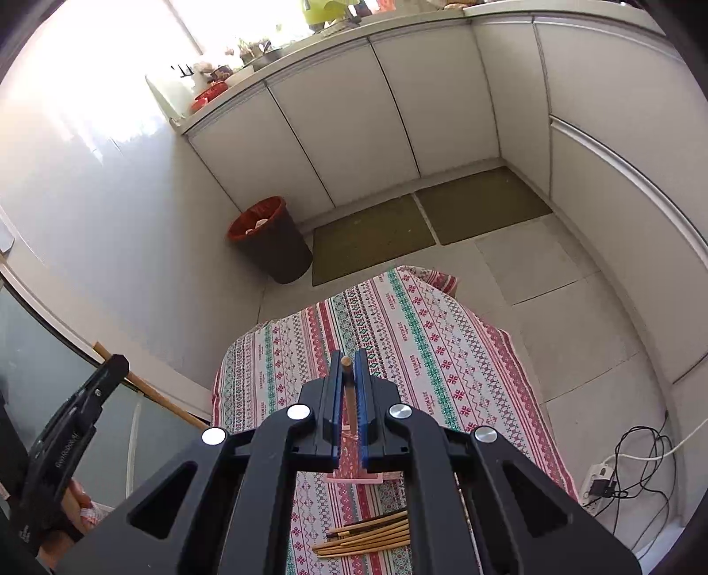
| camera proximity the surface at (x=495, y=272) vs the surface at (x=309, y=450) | the surface at (x=309, y=450) |
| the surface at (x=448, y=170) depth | 42 inches |
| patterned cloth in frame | yes |
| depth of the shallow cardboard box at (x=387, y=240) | shallow cardboard box not visible |
